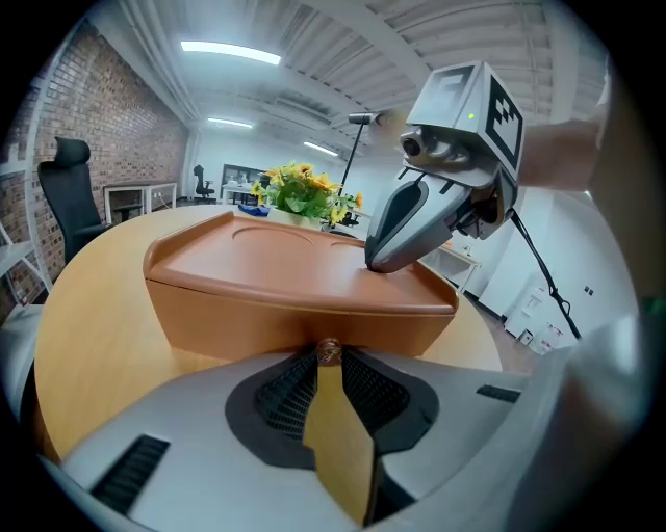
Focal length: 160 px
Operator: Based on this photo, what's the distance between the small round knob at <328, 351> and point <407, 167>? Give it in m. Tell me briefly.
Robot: It comes to 0.187 metres.
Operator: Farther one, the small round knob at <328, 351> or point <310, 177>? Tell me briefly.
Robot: It's point <310, 177>.
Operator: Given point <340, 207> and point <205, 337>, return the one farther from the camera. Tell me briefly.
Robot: Point <340, 207> is more distant.
